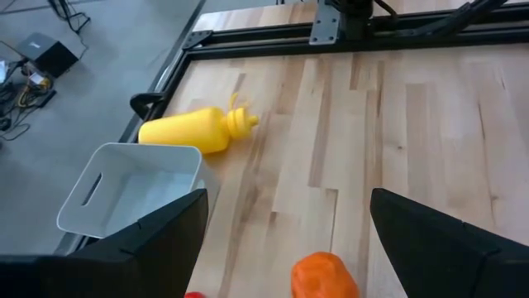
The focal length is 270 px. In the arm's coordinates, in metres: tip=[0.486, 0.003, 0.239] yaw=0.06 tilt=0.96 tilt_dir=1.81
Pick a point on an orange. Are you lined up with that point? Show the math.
Orange: at (325, 277)
Where the gripper would land if it went straight down: (326, 274)
Error right in the picture: about -0.001 m
Error up in the picture: about -0.003 m
Picture right, in the arm's axes = (cos(yaw), sin(yaw)) = (cos(0.06), sin(0.06)) = (0.998, 0.060)
Picture up, in the arm's axes = (-sin(yaw), cos(yaw)) = (-0.060, 0.998)
Move = error right * picture right + error up * picture up = -0.001 * (0.998, 0.060) + (-0.003) * (-0.060, 0.998) = (-0.001, -0.003) m
New position = tip + move = (0.486, 0.003) + (-0.001, -0.003) = (0.485, 0.000) m
Length of the move = sqrt((-0.001)^2 + (-0.003)^2) = 0.003 m
Lined up (within 0.02 m)? 0.003 < 0.02, so yes
